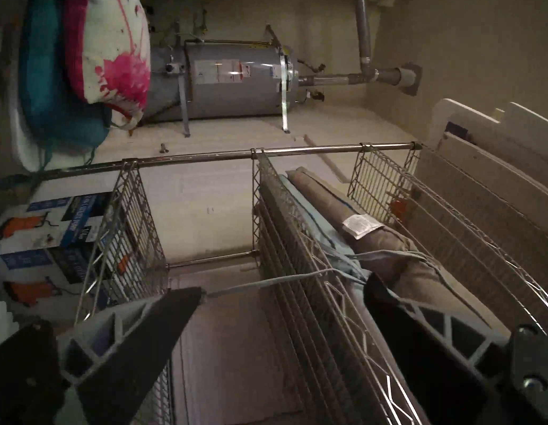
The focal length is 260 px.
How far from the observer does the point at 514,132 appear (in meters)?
0.617

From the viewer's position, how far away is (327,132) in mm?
2370

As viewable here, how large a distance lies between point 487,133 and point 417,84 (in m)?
1.999

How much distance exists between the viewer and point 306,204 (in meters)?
0.682

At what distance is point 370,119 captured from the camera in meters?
2.778

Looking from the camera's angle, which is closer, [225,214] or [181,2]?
[225,214]

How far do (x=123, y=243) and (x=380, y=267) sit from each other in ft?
1.860

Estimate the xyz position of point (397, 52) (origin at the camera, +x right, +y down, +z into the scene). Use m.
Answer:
(1.264, -1.668, 2.445)

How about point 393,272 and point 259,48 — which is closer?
point 393,272

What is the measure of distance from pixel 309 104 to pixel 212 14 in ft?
4.441

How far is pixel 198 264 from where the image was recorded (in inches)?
38.10

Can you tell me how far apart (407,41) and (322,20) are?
2.907 feet

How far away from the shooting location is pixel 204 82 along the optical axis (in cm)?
206.5

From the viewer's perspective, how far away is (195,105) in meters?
2.217

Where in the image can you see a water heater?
(232, 77)

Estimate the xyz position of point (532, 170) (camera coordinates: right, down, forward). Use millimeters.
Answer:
(711, -122, 575)

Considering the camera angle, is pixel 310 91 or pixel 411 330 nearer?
pixel 411 330

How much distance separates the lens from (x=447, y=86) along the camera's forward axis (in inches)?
77.96
